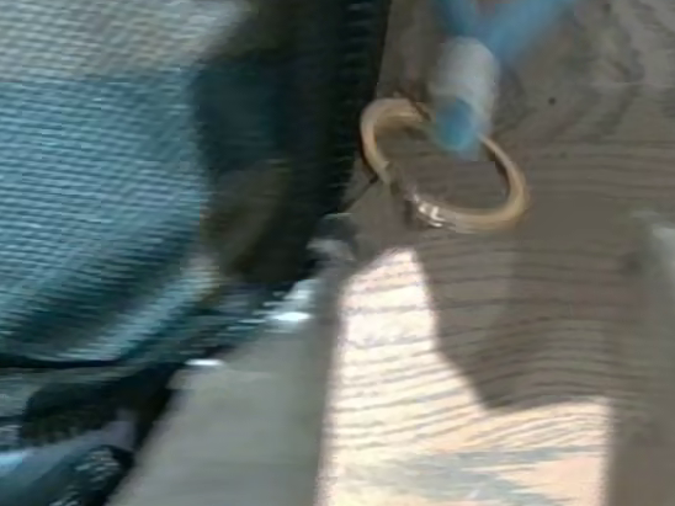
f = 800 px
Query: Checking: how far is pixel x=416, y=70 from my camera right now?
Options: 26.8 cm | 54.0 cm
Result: 26.8 cm
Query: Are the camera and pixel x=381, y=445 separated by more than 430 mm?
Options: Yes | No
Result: No
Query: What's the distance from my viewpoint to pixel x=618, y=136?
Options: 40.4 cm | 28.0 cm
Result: 28.0 cm
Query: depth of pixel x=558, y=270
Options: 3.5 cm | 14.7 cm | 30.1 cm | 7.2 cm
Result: 30.1 cm
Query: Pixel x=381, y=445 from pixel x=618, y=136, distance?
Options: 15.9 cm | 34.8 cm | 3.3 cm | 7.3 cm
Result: 15.9 cm
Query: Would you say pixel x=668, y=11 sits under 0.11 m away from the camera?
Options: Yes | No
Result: No
